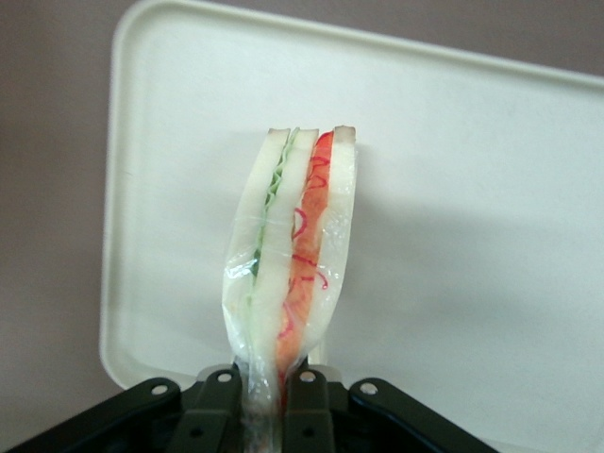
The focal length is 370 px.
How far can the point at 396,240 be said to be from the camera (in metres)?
0.235

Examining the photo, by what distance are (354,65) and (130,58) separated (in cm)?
13.3

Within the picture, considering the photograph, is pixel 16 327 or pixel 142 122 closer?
pixel 142 122

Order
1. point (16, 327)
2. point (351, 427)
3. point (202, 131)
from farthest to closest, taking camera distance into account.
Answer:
point (16, 327) > point (202, 131) > point (351, 427)

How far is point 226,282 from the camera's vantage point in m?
0.129

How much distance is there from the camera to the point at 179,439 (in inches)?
3.30

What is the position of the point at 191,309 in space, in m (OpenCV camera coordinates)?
(-0.081, 0.055, 0.261)

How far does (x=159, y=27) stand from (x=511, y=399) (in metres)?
0.336

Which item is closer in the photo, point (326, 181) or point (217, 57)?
point (326, 181)

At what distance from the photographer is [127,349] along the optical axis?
10.76 inches

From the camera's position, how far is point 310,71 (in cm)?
21.3

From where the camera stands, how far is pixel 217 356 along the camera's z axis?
269 mm

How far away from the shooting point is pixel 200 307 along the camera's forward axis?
260mm

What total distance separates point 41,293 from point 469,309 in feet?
1.002

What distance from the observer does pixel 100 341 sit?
0.276 meters

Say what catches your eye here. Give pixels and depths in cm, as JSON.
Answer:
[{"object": "sandwich", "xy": [293, 245], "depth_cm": 12.9}, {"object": "tray", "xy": [471, 189], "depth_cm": 22.3}]

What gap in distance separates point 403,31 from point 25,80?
0.234 metres

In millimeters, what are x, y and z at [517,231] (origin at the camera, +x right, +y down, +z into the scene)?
(133, 0, 227)
